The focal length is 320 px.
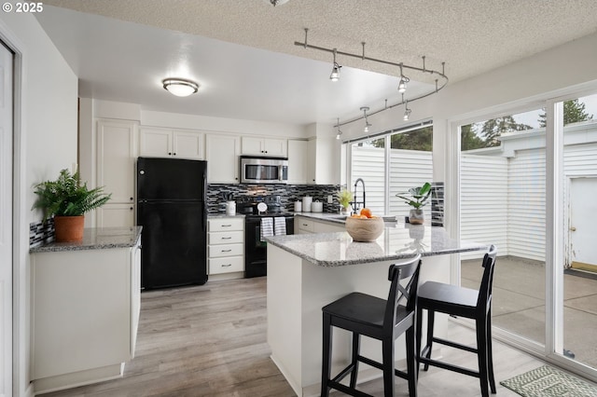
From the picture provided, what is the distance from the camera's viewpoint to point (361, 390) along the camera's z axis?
2.04 m

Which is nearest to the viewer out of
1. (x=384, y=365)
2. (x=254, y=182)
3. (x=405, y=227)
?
(x=384, y=365)

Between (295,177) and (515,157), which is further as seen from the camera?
(295,177)

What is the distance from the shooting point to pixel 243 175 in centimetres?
492

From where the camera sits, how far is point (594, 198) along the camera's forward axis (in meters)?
2.22

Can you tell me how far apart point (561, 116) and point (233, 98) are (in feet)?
10.3

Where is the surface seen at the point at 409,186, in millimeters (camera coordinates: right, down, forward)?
(1382, -146, 4008)

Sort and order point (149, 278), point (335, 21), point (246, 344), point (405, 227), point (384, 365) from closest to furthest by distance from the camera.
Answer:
point (384, 365), point (335, 21), point (246, 344), point (405, 227), point (149, 278)

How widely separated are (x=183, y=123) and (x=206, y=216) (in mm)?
1417

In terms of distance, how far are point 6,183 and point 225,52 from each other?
1.69m

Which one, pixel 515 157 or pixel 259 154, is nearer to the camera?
pixel 515 157

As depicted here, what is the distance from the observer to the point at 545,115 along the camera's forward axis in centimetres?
246

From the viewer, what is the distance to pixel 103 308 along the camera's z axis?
82.7 inches

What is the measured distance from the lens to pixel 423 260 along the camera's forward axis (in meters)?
2.34

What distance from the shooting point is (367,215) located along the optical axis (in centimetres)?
226

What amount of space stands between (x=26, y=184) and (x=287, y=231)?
11.5 feet

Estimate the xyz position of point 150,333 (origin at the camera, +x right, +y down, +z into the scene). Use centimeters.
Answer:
(-132, 120, 286)

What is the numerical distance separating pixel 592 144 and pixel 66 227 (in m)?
3.68

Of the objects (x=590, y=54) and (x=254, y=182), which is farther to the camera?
(x=254, y=182)

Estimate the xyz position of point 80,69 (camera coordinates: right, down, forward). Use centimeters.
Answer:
(-198, -117, 291)

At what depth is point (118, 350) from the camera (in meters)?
2.14

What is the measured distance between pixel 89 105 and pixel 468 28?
13.2 feet

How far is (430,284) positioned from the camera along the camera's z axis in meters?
2.16
